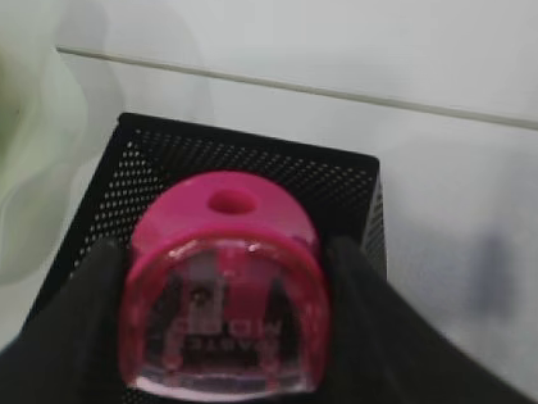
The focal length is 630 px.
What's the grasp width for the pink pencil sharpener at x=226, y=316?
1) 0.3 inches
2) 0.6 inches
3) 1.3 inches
3)
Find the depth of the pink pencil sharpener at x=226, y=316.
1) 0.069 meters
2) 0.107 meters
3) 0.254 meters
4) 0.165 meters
2)
